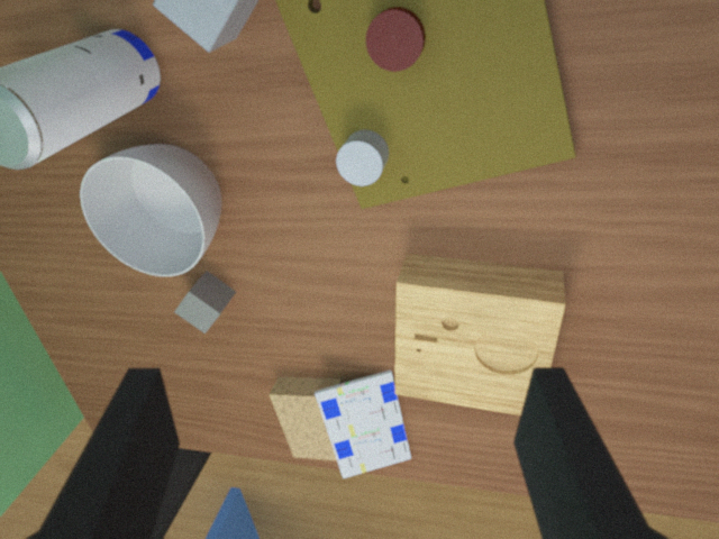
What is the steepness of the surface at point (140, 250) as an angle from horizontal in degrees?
82°
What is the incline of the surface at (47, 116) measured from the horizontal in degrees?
90°
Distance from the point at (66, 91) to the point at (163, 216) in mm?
169 millimeters
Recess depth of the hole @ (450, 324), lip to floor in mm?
5 millimeters
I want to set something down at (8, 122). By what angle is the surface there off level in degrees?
0°
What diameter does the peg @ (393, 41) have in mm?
36 millimeters
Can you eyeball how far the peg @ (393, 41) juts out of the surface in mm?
11 millimeters
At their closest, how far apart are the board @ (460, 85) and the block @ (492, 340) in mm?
50 millimeters
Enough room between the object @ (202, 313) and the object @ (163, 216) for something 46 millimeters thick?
no
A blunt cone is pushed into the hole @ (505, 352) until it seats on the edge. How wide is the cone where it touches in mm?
47 millimeters
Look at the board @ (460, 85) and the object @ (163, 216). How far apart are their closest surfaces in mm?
107 millimeters
